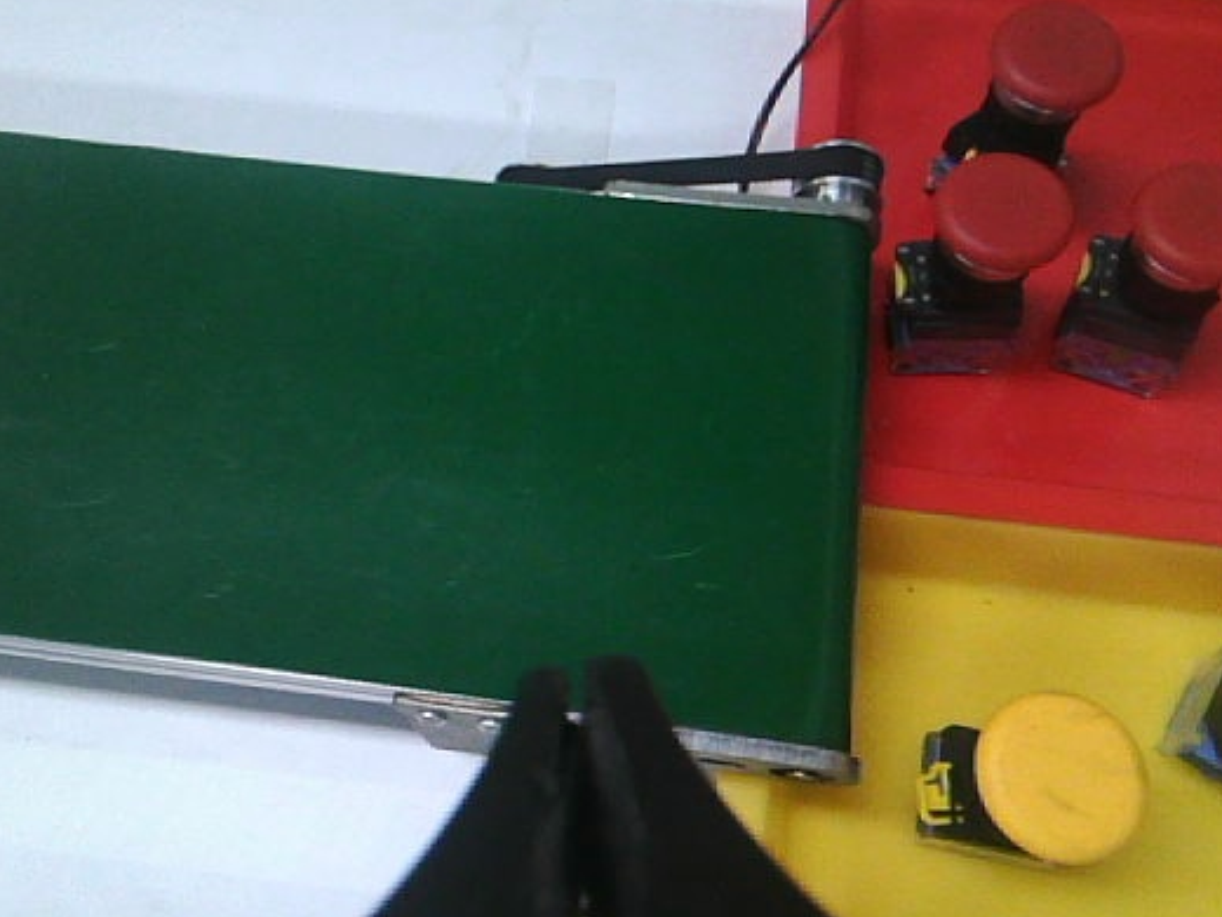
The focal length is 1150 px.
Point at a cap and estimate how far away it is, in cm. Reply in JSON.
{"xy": [1061, 779], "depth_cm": 26.2}
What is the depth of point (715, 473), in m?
0.301
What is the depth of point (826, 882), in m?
0.325
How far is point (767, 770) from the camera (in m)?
0.281
